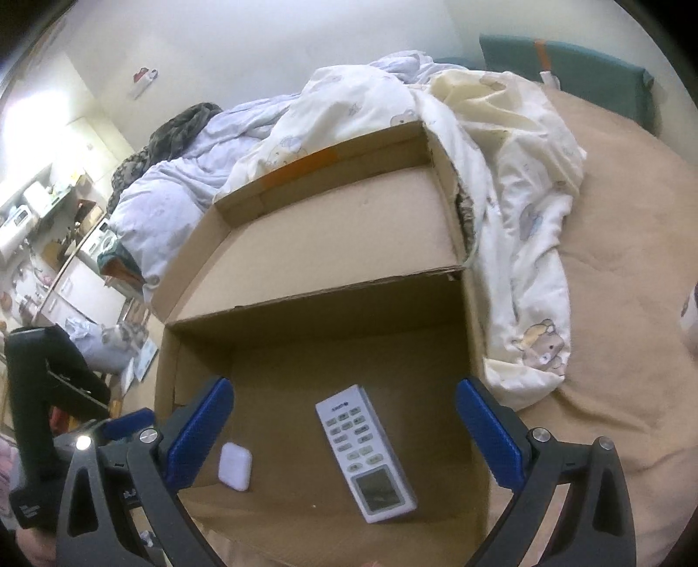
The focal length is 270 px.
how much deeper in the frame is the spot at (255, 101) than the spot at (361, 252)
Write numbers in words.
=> fifty-two centimetres
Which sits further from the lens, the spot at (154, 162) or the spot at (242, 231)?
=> the spot at (154, 162)
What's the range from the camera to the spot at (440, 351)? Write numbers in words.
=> twenty-two centimetres
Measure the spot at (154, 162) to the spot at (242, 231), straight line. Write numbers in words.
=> seventy-five centimetres
